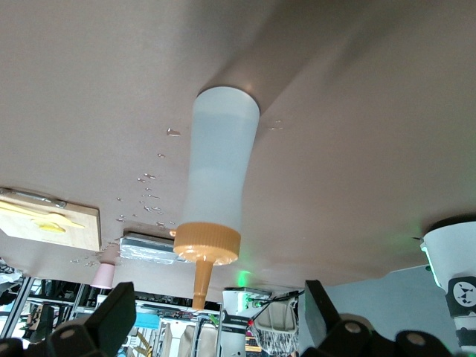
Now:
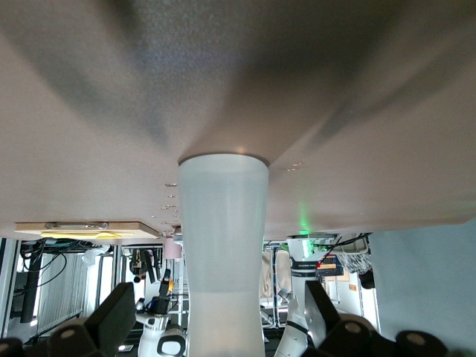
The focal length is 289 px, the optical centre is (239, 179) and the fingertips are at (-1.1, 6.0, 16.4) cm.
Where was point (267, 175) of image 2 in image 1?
[256, 127]
